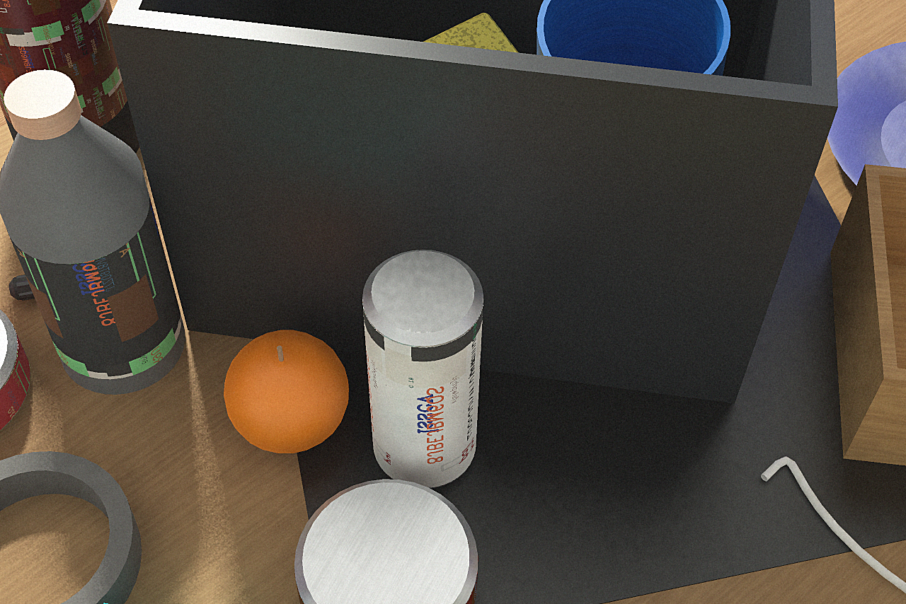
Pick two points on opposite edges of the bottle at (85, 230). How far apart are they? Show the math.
True span ≈ 6.6 cm
Edges: (14, 250), (154, 212)
Span in pixels = √((154 - 14)² + (250 - 212)²) = 145 px
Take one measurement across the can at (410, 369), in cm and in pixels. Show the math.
True span ≈ 5.1 cm
Edges: (367, 369), (479, 369)
Span in pixels = 479 - 367 = 112 px
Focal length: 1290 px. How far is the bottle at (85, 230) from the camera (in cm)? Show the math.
Depth = focal length × true span / span in pixels = 1290 × 6.6 / 145 = 58.7 cm
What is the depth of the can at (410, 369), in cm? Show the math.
Depth = focal length × true span / span in pixels = 1290 × 5.1 / 112 = 58.7 cm
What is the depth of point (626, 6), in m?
0.637
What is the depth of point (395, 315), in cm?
55.5
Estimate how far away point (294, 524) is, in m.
0.644
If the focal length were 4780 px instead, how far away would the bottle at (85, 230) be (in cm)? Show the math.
Depth = focal length × true span / span in pixels = 4780 × 6.6 / 145 = 217.6 cm
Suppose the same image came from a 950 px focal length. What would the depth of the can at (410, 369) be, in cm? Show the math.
Depth = focal length × true span / span in pixels = 950 × 5.1 / 112 = 43.3 cm
